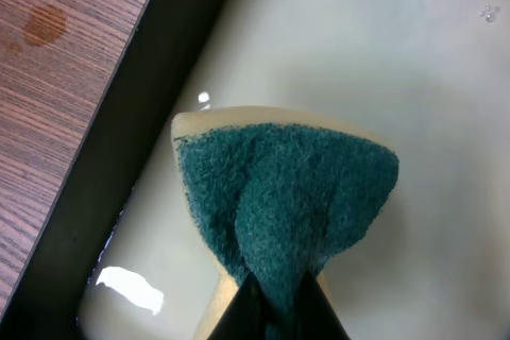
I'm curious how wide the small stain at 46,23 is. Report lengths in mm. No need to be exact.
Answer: around 18 mm
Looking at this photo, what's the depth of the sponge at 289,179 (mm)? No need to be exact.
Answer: around 90 mm
